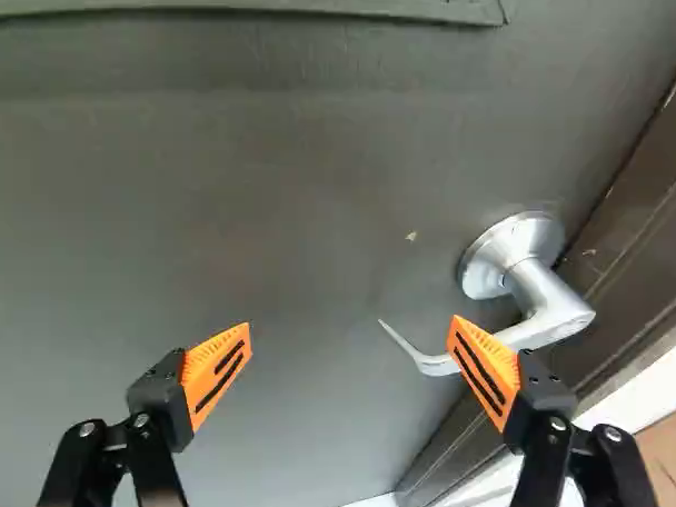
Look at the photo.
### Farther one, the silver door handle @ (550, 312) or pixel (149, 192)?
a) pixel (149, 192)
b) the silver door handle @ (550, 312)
b

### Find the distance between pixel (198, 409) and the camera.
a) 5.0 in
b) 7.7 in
a

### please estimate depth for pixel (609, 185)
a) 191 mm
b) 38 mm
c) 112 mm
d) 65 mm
a

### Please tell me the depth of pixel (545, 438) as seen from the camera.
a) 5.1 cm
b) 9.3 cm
b

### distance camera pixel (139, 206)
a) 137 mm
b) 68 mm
a

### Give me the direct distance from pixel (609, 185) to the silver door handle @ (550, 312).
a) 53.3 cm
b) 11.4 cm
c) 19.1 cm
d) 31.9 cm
b

